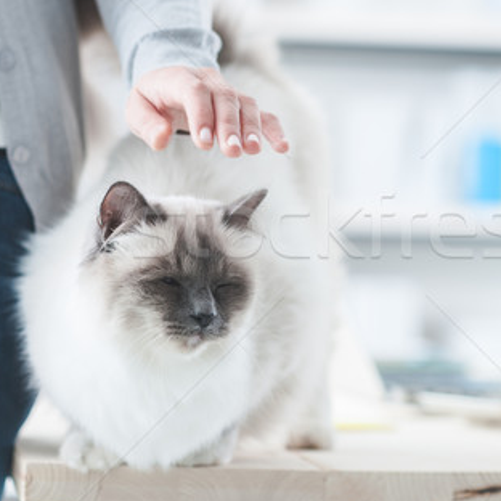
The camera depth at the cat @ (191, 296) is 99.6 centimetres.
The width across the cat @ (191, 296) works out to 21.6 centimetres.
